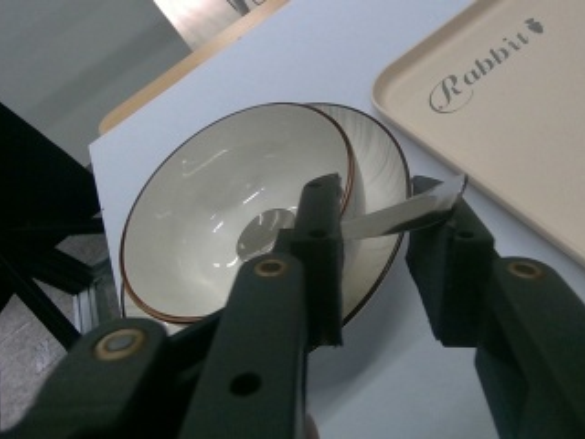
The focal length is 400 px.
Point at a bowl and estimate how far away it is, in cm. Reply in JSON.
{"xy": [234, 174], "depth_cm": 22.2}
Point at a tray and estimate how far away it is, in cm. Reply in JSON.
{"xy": [565, 96], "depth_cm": 23.2}
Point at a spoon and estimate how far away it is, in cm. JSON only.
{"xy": [372, 224], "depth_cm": 9.7}
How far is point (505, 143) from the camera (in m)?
0.229
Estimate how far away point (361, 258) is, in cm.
18.6
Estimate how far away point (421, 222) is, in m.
0.095
